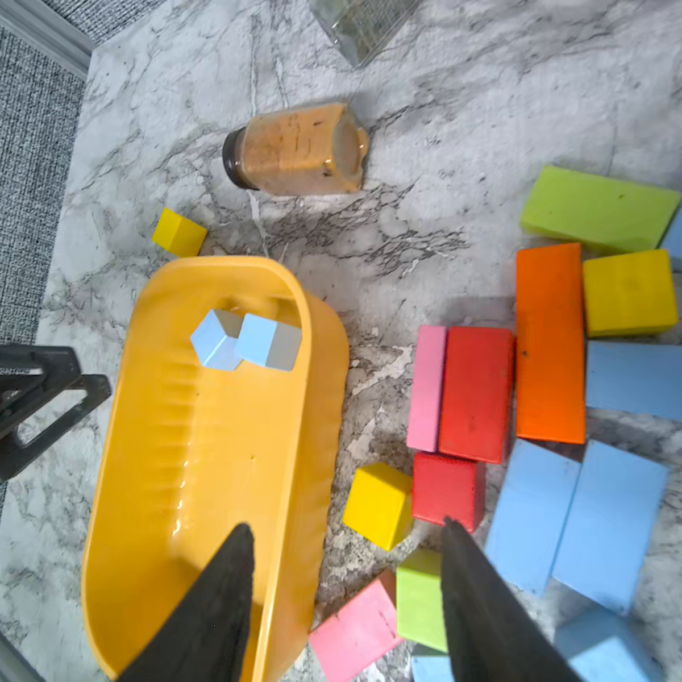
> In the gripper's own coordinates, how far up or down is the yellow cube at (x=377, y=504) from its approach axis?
Go 0.079 metres down.
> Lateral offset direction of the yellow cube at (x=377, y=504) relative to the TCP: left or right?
Right for the yellow cube at (x=377, y=504).
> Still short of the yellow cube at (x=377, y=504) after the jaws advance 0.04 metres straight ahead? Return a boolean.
true
